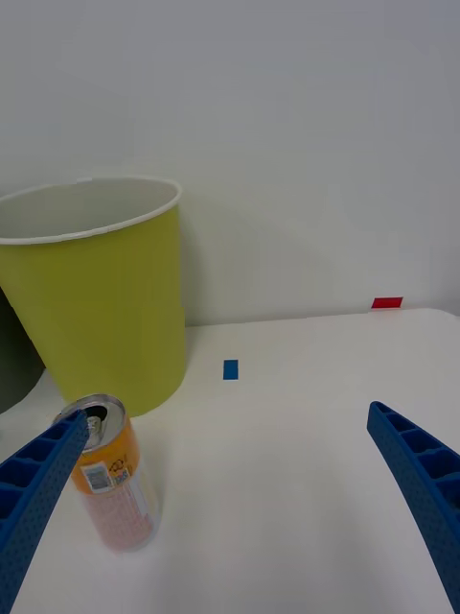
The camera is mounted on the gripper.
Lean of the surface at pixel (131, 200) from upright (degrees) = 8
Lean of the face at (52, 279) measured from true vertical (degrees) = 12
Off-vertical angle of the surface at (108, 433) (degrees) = 85
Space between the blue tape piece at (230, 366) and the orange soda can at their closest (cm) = 17.7
